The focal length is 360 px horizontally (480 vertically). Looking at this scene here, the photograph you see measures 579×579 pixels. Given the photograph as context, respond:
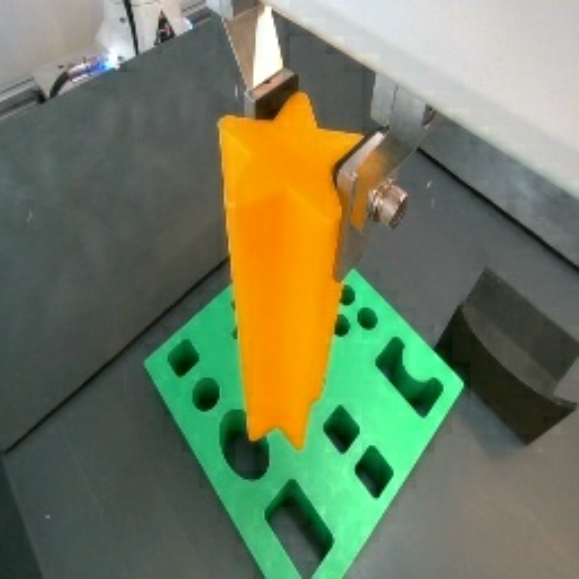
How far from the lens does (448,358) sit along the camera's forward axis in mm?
416

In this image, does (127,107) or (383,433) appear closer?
(383,433)

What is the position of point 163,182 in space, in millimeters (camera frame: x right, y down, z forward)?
(-145, -101, 431)

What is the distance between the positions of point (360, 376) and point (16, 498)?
34.9 centimetres

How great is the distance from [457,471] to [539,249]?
11.90 inches

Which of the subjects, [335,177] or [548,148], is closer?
[548,148]

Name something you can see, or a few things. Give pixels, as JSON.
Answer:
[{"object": "green block", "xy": [182, 374]}]

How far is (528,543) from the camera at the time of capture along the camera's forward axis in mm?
336

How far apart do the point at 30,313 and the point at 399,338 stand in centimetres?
37.8

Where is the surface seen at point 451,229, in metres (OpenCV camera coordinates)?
(0.249, -0.069, 0.520)

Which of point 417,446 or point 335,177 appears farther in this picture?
point 417,446

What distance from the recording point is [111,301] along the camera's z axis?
40.5 cm

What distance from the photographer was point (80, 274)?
379 millimetres

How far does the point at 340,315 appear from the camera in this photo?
0.390m

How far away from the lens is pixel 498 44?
0.061 meters

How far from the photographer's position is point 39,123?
1.100ft

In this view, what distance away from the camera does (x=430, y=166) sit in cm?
58.5

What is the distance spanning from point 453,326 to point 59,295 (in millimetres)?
423
